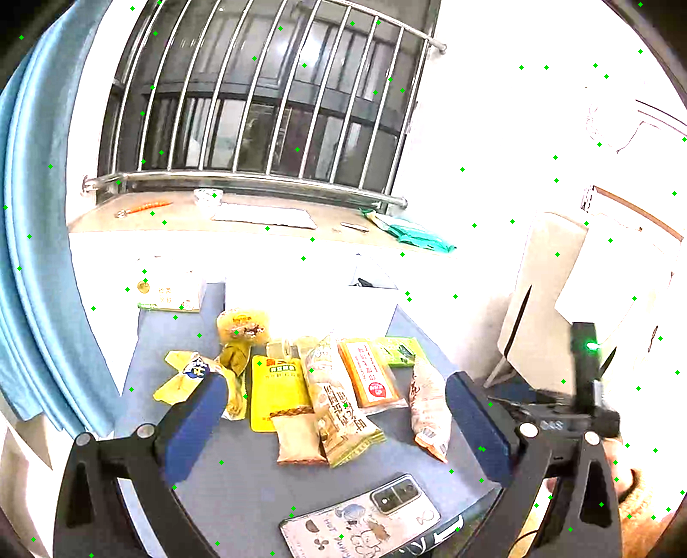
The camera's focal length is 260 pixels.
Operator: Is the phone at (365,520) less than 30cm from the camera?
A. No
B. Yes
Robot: B
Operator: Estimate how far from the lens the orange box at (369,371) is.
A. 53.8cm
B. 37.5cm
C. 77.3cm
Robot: B
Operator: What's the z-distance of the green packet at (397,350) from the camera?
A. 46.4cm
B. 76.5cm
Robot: A
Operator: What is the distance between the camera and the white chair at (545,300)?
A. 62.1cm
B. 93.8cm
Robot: A
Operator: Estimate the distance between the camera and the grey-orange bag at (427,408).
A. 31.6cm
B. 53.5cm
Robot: A
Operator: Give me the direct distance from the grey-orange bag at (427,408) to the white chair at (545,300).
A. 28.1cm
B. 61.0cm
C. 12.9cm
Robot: B
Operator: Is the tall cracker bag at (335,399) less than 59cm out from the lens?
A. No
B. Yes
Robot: B
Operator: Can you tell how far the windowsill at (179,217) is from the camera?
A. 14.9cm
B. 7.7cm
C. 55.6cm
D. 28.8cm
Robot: C
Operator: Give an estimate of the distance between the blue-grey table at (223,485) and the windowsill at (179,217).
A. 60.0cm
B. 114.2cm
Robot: A
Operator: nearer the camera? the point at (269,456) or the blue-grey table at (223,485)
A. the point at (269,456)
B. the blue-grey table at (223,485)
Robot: B
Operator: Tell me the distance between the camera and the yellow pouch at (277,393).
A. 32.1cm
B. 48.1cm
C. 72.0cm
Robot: A
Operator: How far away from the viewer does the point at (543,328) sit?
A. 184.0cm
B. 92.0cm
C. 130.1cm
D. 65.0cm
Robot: D
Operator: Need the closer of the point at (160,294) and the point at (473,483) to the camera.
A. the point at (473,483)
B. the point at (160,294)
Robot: A
